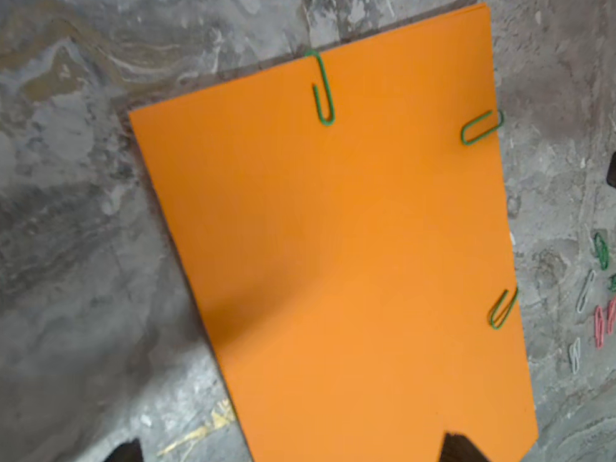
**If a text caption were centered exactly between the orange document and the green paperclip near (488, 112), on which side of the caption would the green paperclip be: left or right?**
Right.

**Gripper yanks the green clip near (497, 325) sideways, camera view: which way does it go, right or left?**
Left.

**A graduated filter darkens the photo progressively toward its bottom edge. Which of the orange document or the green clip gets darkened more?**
The green clip.

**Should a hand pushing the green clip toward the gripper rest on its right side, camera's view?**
Yes.

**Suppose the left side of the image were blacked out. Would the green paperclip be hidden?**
No.

